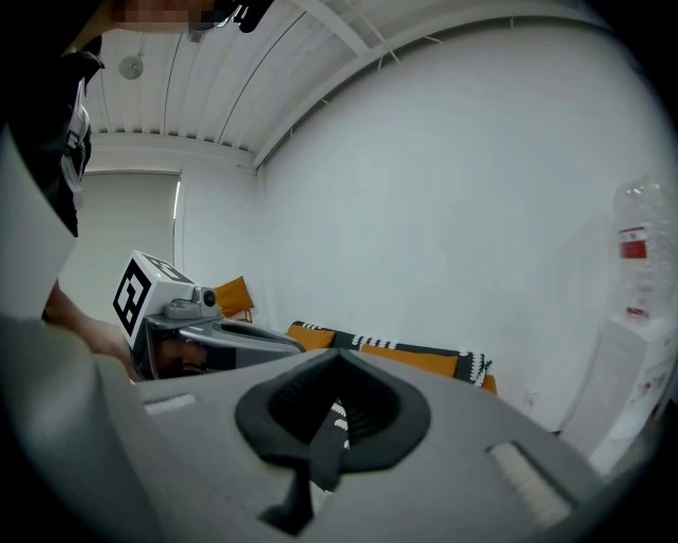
Estimate how far from the lens the point at x=360, y=308 is.
[1] 108 cm
[2] 50 cm
1
Which object lies further away from the lens, the point at x=352, y=193 or the point at x=292, y=162?
[1] the point at x=292, y=162
[2] the point at x=352, y=193
1
Tell me the distance from the viewpoint to the point at x=434, y=173.
[1] 72 cm
[2] 228 cm
[3] 155 cm
[4] 105 cm
1
Estimate depth: the point at x=378, y=293.
[1] 99 cm
[2] 203 cm
1
